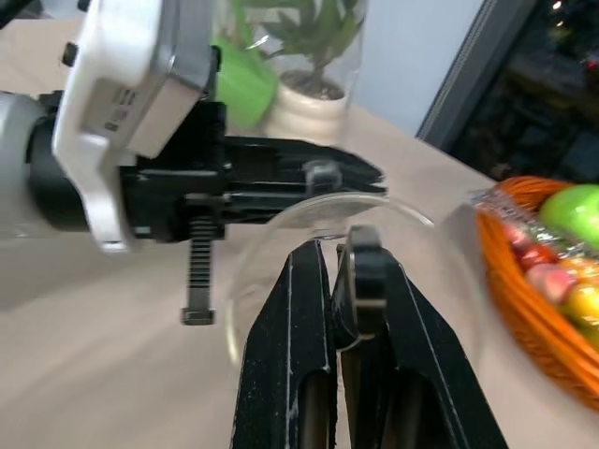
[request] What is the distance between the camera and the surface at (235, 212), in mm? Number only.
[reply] 154
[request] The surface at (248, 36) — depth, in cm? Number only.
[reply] 35
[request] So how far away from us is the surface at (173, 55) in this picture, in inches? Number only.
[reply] 4
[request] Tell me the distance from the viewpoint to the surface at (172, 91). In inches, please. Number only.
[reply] 4
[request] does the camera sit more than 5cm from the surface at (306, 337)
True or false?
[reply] True
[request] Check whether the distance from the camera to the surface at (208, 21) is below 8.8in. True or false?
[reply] True
